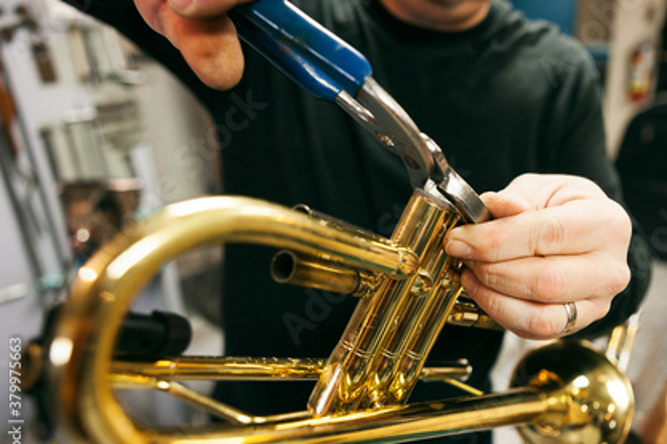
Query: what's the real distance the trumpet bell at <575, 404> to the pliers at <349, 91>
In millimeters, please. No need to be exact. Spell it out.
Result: three hundred seventy millimetres
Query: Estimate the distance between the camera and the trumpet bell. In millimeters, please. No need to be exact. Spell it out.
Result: five hundred thirty millimetres
